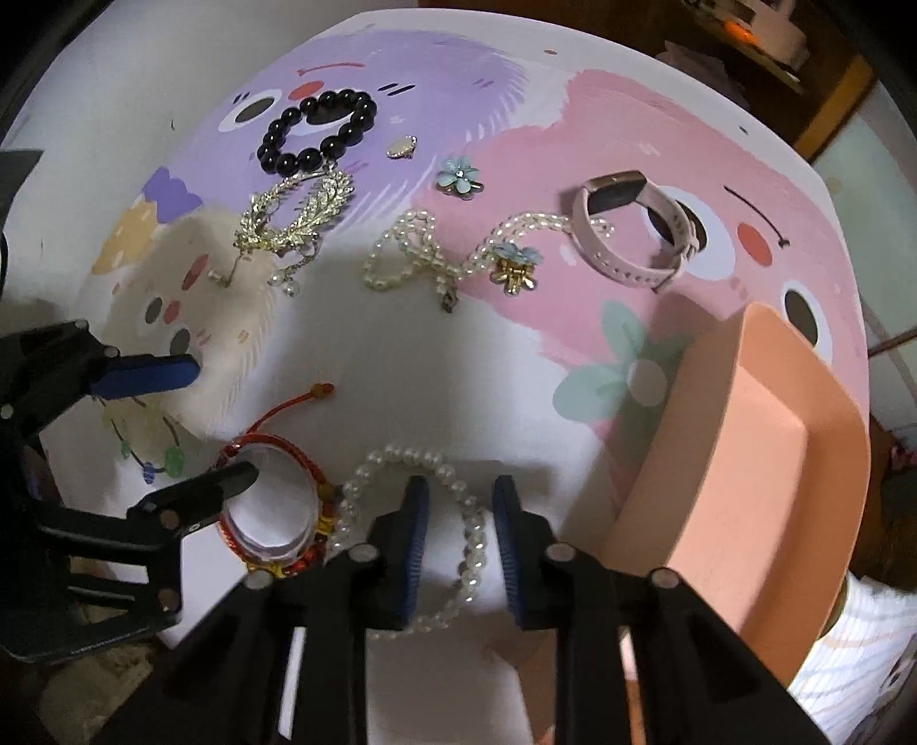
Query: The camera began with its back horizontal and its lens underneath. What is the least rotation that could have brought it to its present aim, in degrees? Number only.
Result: 15
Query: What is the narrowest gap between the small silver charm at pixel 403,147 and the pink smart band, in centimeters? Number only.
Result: 10
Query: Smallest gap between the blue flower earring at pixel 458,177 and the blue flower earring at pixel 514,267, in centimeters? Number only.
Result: 3
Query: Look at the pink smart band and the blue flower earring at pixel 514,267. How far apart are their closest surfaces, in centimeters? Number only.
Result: 2
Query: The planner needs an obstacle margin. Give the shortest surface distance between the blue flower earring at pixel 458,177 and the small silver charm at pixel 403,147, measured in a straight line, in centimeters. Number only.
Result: 3
